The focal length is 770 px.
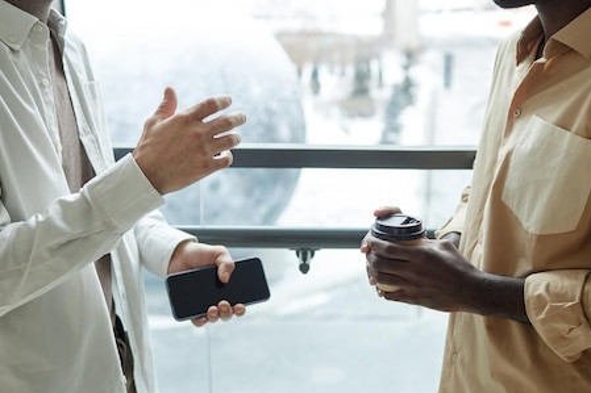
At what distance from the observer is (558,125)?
1346 mm

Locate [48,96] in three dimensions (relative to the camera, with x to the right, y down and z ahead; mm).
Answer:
(-471, -190, 1476)

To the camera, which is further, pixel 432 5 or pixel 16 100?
pixel 432 5

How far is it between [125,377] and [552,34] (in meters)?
1.09

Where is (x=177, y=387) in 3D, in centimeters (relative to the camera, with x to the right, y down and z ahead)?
(-39, 63, 255)

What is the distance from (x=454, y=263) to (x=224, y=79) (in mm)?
1574

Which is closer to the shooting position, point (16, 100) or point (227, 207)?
point (16, 100)

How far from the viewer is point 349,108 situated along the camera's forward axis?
136 inches

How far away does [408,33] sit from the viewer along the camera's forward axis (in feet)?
10.9

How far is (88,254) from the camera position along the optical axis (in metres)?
1.29

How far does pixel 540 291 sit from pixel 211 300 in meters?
0.66

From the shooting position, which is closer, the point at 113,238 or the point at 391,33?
the point at 113,238

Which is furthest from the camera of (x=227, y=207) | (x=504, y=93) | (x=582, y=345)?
(x=227, y=207)

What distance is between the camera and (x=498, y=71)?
167 cm

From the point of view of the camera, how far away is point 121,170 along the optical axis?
129cm

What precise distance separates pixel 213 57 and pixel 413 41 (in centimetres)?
104

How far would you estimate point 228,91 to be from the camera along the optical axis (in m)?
2.71

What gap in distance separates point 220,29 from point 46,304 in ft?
5.67

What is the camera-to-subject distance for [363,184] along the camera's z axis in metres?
2.34

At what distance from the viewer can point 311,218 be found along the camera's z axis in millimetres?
2327

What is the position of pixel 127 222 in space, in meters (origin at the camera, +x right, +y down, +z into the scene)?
(-0.28, 0.04, 1.29)

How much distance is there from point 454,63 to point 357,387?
199 centimetres

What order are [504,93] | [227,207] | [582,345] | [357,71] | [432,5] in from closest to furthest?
[582,345] < [504,93] < [227,207] < [432,5] < [357,71]
